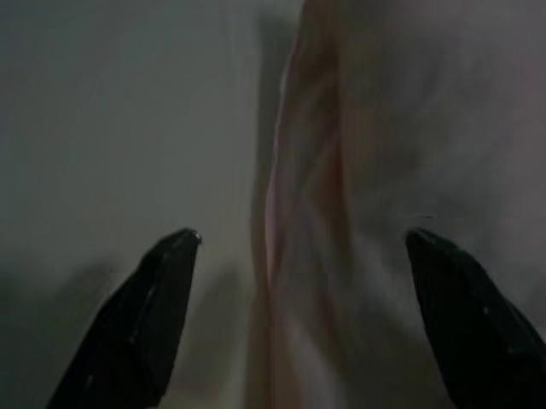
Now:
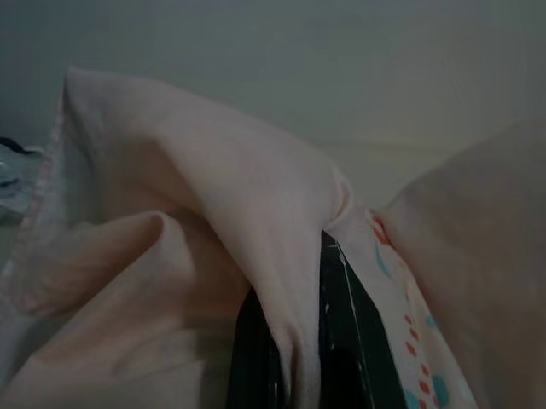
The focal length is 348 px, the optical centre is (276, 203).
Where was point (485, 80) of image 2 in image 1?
out of view
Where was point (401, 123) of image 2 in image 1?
out of view
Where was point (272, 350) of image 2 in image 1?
moved
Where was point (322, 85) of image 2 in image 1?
out of view
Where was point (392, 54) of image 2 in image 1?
out of view
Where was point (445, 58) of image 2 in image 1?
out of view
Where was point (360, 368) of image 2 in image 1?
on the gripper
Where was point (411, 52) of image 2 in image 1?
out of view
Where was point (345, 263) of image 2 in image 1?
on the gripper
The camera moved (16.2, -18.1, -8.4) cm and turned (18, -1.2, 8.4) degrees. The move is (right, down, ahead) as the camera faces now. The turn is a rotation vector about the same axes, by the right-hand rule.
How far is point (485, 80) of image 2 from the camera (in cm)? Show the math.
In image 1: out of view, so can't triangulate
Depth by eye ≈ 89.9 cm
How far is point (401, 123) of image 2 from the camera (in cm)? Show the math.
In image 1: out of view, so can't triangulate
Depth by eye ≈ 92.7 cm
